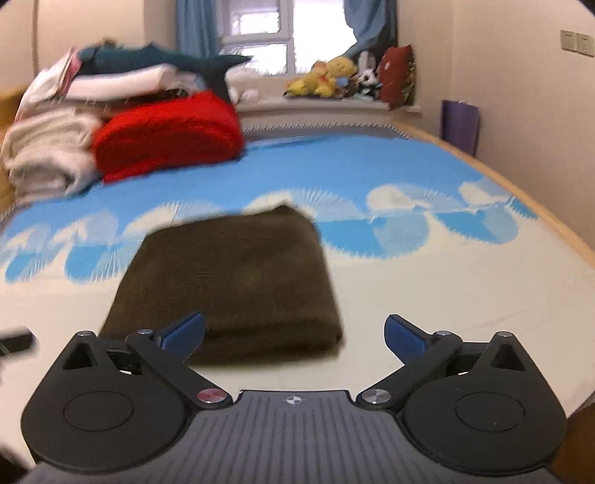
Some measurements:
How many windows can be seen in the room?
There is one window visible.
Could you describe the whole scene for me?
A black gripper with two jaws is held over a large bed with a blue and white patterned sheet, where a dark brown cloth lies folded. Folded bedding, including a red piece, is stacked on the left side. A window with blue curtains is at the back, with stuffed toys near the sill.
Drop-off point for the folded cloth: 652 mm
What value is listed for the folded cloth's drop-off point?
The listed value for the drop-off point is 652 mm.
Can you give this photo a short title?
Gripper above a bed
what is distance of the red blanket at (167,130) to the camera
32.8 inches.
